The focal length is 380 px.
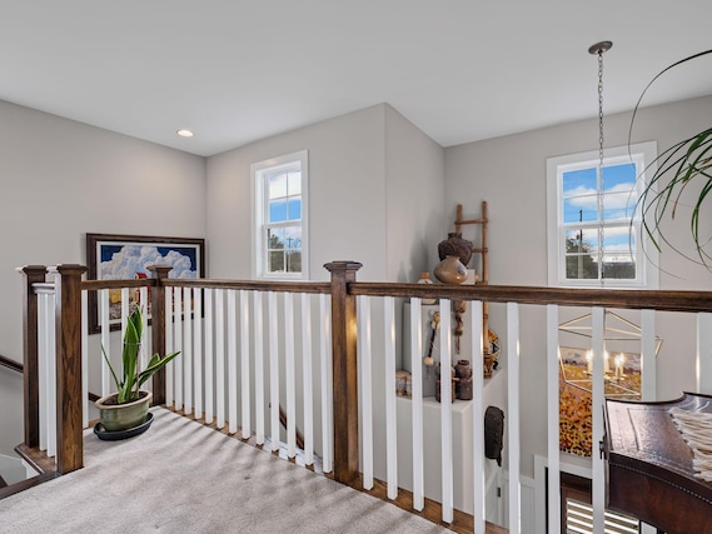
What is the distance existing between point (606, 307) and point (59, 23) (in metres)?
3.00

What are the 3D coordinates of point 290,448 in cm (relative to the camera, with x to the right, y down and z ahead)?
(-35, 96, 202)

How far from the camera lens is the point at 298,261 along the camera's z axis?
3954 millimetres

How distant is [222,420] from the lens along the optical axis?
2382 millimetres

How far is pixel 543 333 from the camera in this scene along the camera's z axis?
3.82m

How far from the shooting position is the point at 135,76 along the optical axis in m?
2.73

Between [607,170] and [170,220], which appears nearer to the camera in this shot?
[607,170]

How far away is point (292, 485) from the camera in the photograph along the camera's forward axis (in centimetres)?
179

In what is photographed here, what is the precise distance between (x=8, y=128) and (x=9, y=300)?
138 centimetres

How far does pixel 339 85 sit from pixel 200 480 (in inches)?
107

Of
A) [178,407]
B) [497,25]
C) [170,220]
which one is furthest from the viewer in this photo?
[170,220]

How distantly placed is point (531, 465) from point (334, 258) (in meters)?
2.82

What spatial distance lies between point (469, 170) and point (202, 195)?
10.3 feet

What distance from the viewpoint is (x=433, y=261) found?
13.2 feet

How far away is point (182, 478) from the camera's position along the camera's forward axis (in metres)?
1.84

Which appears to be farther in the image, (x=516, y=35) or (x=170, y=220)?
(x=170, y=220)

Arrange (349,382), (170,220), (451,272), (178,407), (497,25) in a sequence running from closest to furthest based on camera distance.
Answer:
(349,382)
(497,25)
(178,407)
(451,272)
(170,220)

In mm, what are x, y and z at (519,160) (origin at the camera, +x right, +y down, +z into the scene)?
(1660, -1079, 3916)

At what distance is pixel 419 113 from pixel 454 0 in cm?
141

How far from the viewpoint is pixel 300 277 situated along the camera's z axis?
3.87 m

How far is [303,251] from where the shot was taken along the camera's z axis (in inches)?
148

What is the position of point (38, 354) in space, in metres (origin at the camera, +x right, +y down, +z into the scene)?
(-1.82, 0.50, 2.16)

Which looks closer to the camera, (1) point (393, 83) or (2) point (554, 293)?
(2) point (554, 293)
